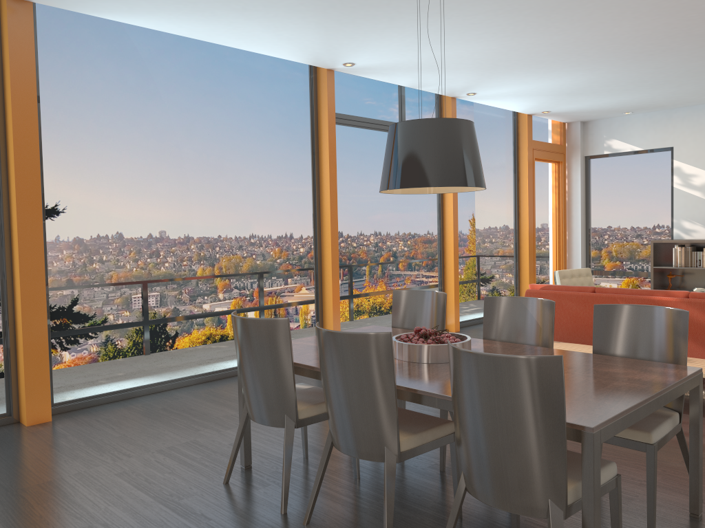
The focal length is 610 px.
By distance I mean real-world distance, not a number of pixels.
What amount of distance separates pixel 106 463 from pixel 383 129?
5.01 m

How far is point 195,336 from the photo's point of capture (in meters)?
5.72

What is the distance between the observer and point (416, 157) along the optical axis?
3.02m

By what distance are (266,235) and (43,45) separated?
2.58 m

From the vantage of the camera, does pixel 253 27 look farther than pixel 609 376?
Yes

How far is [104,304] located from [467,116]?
5.68 metres

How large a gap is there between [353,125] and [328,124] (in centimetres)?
59

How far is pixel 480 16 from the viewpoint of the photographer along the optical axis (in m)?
5.04

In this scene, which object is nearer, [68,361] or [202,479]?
[202,479]

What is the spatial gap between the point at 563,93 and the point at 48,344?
6.75 metres

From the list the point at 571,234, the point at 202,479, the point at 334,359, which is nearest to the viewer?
the point at 334,359

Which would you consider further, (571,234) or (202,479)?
(571,234)

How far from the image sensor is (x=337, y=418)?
2.75 meters

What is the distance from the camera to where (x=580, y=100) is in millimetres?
8482

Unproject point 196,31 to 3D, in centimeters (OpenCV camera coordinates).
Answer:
(-134, -196, 525)

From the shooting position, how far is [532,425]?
2059 mm

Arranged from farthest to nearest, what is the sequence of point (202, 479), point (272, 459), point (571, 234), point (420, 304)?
1. point (571, 234)
2. point (420, 304)
3. point (272, 459)
4. point (202, 479)

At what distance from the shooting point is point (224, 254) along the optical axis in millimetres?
5930

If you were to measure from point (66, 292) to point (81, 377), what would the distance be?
27.9 inches

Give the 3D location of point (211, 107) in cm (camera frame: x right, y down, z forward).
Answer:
(-134, -144, 580)

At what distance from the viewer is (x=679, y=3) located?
4.84 m

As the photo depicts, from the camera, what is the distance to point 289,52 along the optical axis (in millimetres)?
5933

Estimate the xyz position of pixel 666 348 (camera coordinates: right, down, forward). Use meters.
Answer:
(1.61, 0.46, 3.12)
